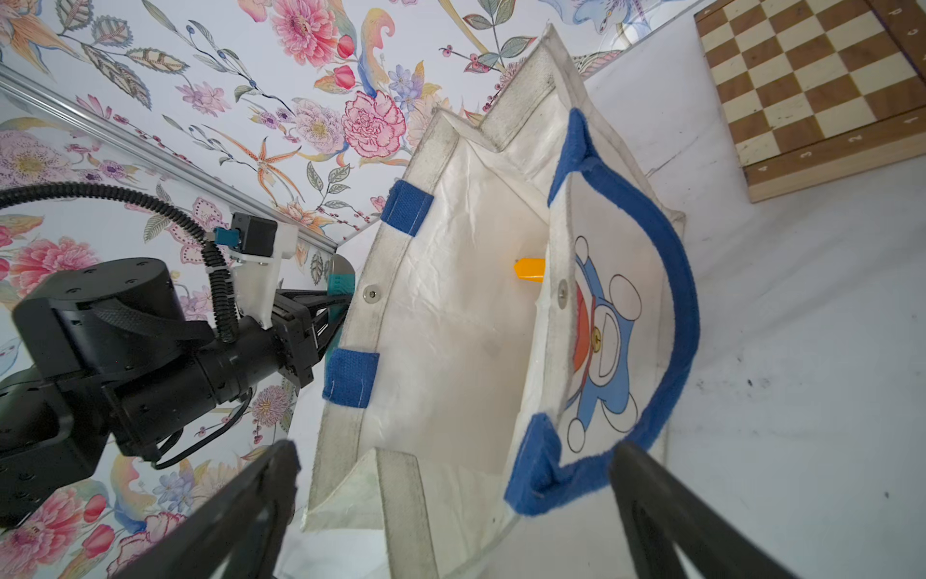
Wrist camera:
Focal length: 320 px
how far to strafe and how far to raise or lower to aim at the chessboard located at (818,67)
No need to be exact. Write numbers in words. right by three hundred nine millimetres / up by one hundred fourteen millimetres
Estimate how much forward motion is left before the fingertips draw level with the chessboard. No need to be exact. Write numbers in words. two hundred sixty millimetres
